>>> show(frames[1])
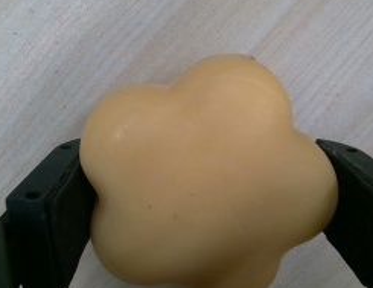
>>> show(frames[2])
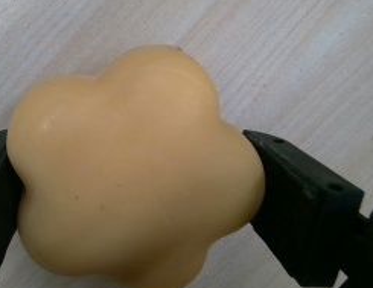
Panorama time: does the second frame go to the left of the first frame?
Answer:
No
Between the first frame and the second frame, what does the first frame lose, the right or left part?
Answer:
Right
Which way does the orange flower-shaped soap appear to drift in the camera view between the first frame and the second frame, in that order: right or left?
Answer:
Left
